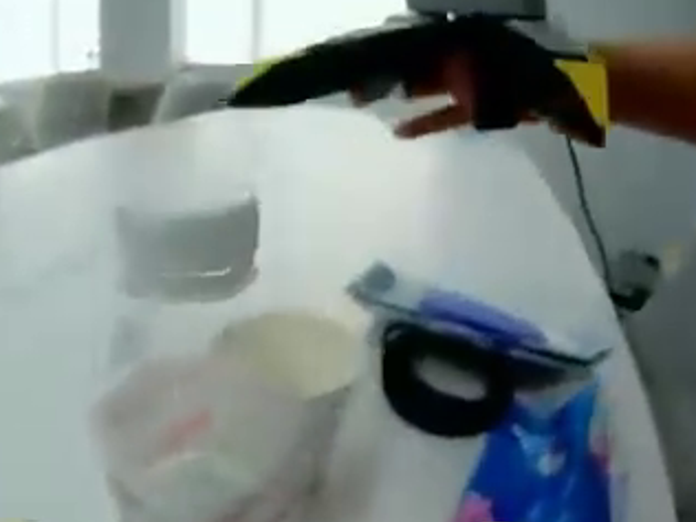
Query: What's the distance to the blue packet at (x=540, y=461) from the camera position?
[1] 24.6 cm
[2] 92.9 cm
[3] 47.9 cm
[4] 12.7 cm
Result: [1] 24.6 cm
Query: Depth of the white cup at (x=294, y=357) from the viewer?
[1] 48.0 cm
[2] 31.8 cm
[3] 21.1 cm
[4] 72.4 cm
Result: [3] 21.1 cm
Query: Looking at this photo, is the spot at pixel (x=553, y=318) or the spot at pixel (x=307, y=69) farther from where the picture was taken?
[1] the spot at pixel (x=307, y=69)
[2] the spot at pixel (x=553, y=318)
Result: [2] the spot at pixel (x=553, y=318)
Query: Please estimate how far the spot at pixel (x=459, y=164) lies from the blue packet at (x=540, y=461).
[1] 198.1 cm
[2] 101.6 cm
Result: [2] 101.6 cm
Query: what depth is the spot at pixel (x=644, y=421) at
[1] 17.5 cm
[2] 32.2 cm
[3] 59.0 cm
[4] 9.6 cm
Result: [2] 32.2 cm
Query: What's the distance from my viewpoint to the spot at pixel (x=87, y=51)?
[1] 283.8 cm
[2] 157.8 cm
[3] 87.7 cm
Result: [1] 283.8 cm
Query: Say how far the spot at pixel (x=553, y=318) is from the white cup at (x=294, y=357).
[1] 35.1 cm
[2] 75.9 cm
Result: [1] 35.1 cm
